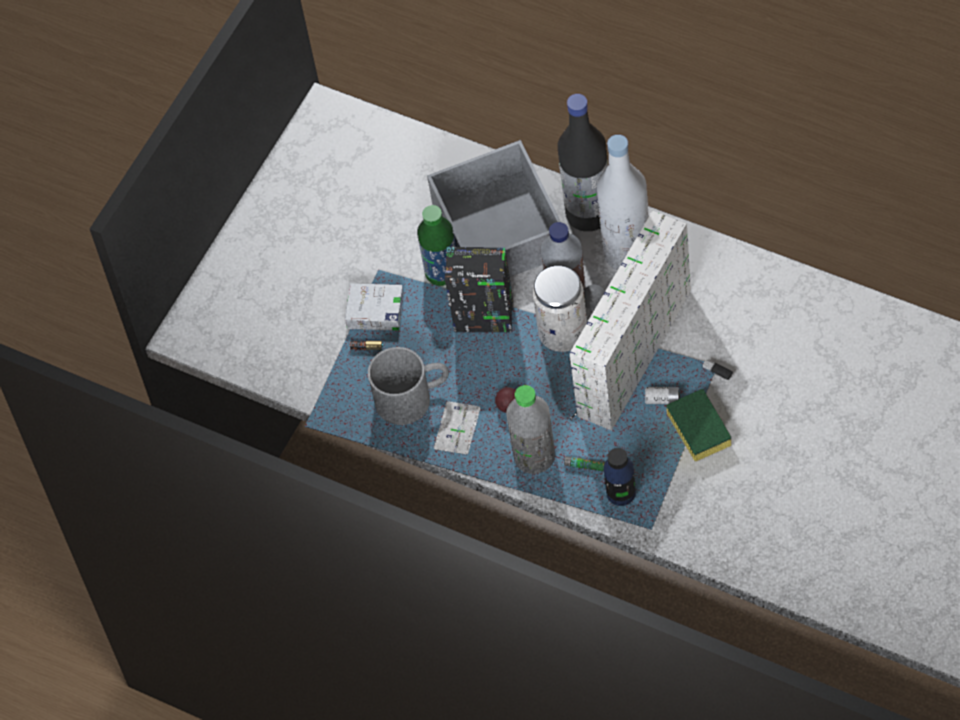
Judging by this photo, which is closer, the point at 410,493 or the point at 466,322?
the point at 466,322

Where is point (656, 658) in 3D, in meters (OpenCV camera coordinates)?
(0.240, 0.406, 4.352)

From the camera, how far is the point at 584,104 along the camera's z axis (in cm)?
485.5

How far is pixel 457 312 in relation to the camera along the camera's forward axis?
195.50 inches

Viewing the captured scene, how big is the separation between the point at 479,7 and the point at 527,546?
1.195 metres

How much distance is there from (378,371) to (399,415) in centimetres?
7.8

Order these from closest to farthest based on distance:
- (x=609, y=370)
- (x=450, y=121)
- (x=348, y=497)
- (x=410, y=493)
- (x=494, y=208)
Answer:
1. (x=348, y=497)
2. (x=609, y=370)
3. (x=494, y=208)
4. (x=410, y=493)
5. (x=450, y=121)

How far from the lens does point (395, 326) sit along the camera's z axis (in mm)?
5018

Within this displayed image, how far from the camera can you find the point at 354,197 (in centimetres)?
517.0

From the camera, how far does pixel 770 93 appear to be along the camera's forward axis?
608.4cm

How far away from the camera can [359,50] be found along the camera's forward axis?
622.4cm

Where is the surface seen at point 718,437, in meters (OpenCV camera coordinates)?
(0.361, 0.117, 4.848)

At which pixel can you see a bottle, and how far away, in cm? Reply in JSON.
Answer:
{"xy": [619, 477], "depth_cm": 476.2}

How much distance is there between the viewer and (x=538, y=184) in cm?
506.0

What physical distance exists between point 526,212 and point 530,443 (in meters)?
0.488

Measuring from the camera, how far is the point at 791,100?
19.920 feet

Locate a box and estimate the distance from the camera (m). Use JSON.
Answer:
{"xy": [631, 320], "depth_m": 4.776}

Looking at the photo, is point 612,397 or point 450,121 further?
point 450,121

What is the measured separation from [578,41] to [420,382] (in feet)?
4.900
